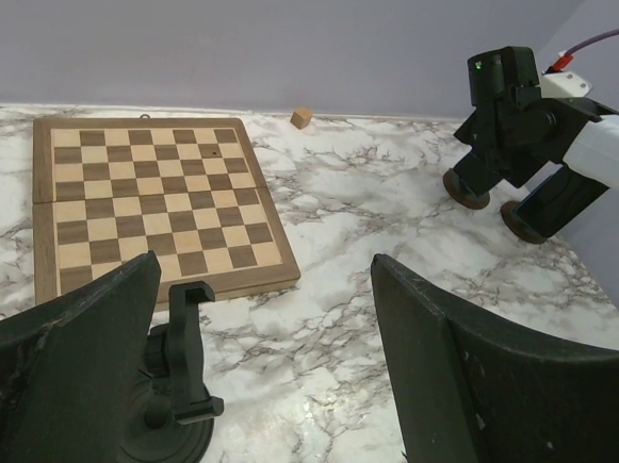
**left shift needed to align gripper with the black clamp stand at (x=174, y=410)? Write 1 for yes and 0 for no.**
1

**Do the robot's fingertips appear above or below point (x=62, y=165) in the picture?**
below

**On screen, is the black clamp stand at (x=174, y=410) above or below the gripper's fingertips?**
below

